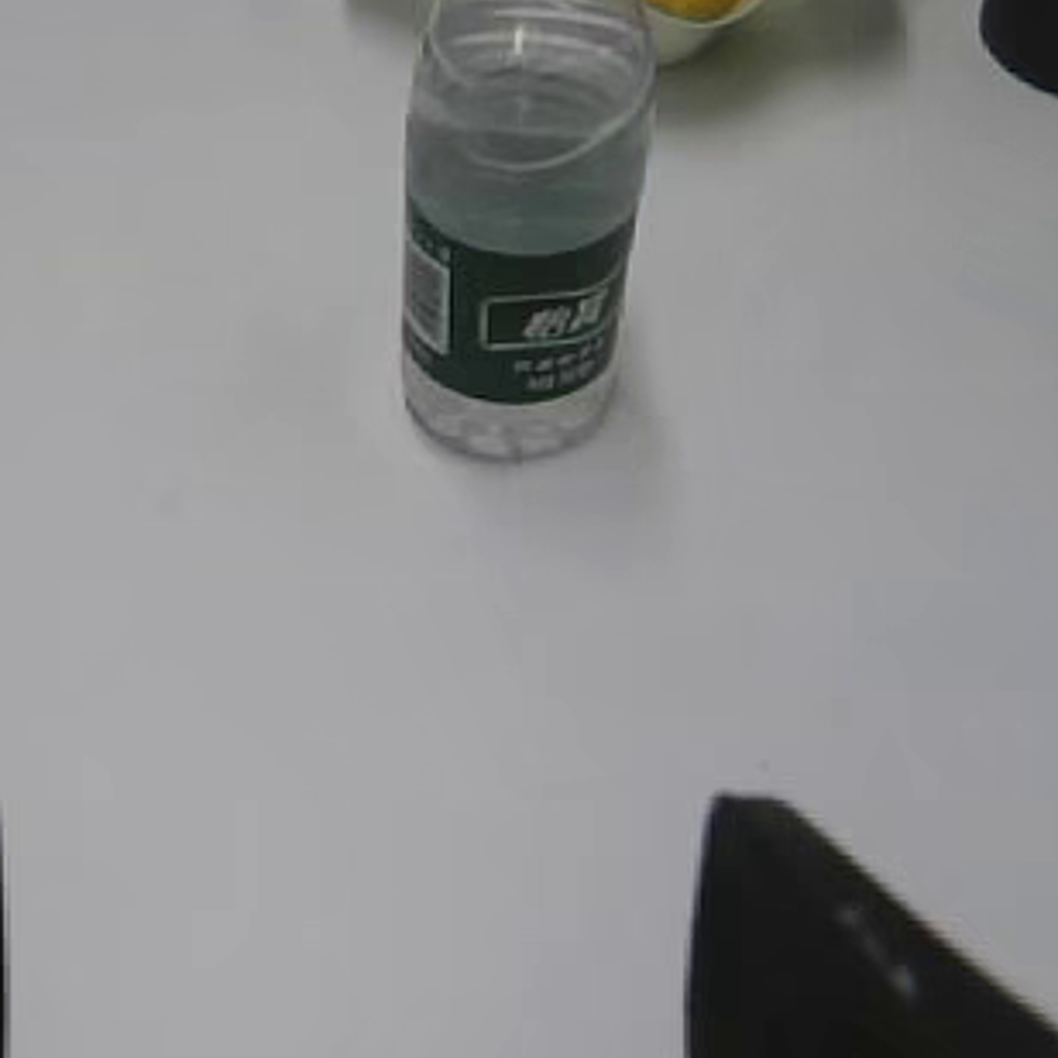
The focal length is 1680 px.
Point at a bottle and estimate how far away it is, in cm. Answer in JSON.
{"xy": [534, 63], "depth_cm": 37.5}
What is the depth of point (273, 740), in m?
0.403
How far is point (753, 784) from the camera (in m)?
0.392
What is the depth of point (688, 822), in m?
0.386
